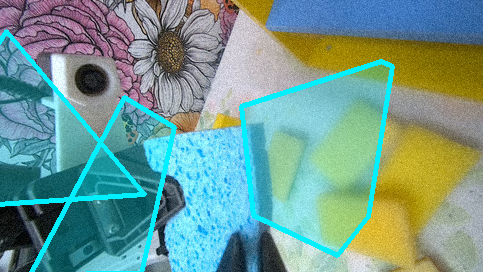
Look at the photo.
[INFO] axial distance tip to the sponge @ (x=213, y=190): 1.4 centimeters
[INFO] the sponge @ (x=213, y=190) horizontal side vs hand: left
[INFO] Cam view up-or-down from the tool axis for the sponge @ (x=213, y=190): up
